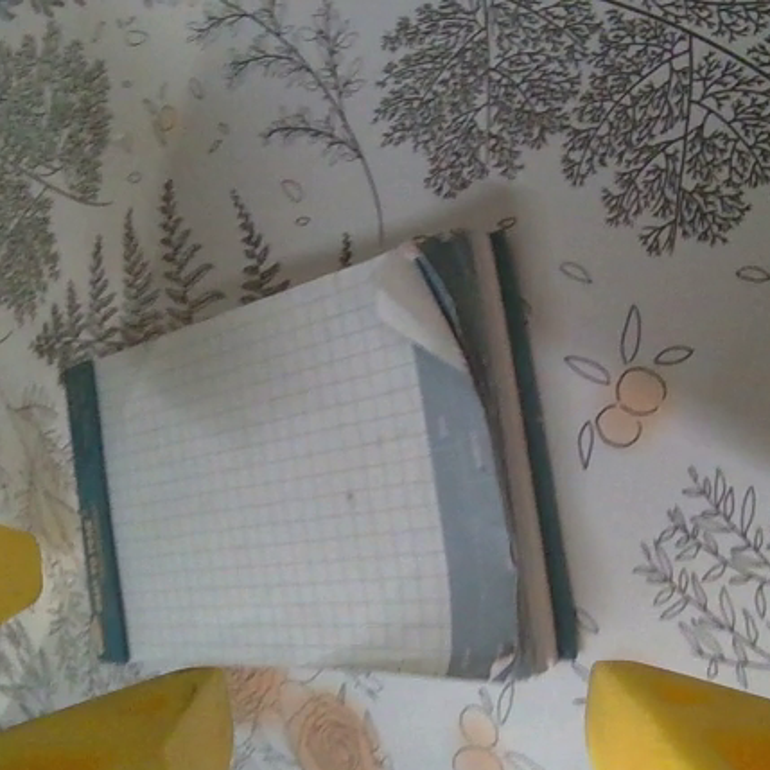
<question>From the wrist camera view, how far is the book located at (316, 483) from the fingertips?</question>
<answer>About 3.1 in.</answer>
